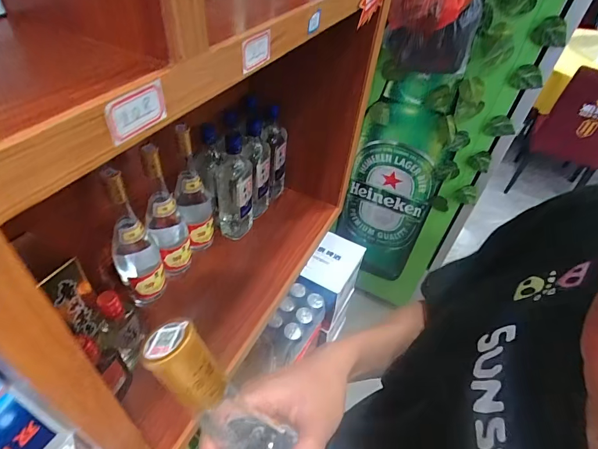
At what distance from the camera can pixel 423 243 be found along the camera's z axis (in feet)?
5.264

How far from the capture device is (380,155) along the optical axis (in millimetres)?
1375

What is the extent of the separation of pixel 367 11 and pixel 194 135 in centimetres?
34.4

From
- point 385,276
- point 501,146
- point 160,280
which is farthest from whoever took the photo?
point 385,276

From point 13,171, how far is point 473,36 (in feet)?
3.707

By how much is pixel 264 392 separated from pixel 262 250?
0.529 metres

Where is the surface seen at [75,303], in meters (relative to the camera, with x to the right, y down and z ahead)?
(-0.285, 0.100, 0.442)

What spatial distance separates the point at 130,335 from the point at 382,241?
1282mm

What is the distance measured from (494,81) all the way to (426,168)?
367 mm

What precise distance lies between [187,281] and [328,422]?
1.556 ft

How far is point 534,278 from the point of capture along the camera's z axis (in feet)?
0.829

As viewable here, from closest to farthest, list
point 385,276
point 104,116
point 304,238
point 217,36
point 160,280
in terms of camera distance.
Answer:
1. point 104,116
2. point 217,36
3. point 160,280
4. point 304,238
5. point 385,276

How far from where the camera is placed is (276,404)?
10.24 inches

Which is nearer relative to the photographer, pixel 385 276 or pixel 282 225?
pixel 282 225

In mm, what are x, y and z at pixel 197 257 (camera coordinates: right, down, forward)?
(-207, 68, 721)

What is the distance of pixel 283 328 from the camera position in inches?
42.12

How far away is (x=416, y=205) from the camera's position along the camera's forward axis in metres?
1.448

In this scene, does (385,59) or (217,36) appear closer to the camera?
(217,36)

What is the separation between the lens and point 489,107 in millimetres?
1076

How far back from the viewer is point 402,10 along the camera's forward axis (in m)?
0.881

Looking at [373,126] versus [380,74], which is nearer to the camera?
[380,74]

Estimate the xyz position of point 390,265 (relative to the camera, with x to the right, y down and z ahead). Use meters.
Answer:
(0.430, 0.195, 1.727)

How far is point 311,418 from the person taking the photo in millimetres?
269
